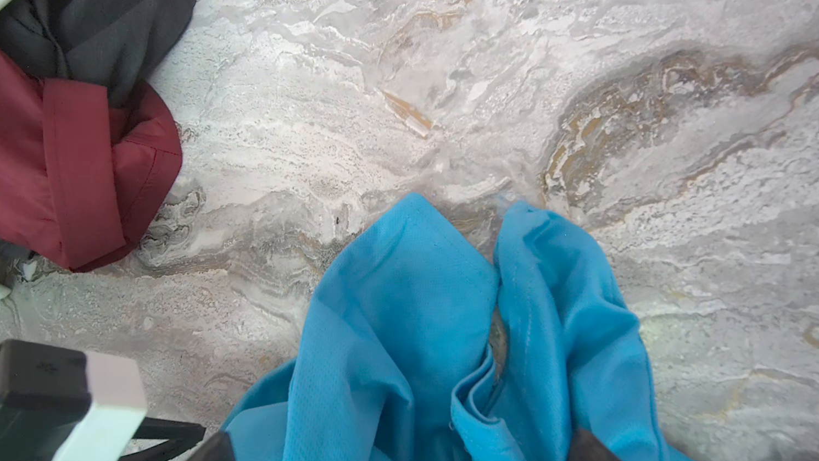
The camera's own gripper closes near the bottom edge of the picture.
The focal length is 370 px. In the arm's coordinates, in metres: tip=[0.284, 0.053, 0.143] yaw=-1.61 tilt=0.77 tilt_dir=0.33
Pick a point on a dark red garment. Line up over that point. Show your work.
Dark red garment: pixel (10, 137)
Going straight down, the gripper lands at: (447, 405)
Gap right in the picture ≈ -0.298 m
Gap up in the picture ≈ 0.156 m
Picture right, in the arm's axes = (cos(yaw), sin(yaw)) = (cos(-1.61), sin(-1.61)) = (-0.039, -0.999)
Picture up, in the arm's axes = (-sin(yaw), cos(yaw)) = (0.999, -0.039)
Move = gap right × picture right + gap up × picture up = -0.298 × (-0.039, -0.999) + 0.156 × (0.999, -0.039) = (0.167, 0.292) m
Target = tip + move = (0.284, 0.053) + (0.167, 0.292) = (0.451, 0.345) m
Length of the move = √(0.167² + 0.292²) = 0.336 m
Lined up before moving (within 0.02 m)? 0.336 ≥ 0.02, so no
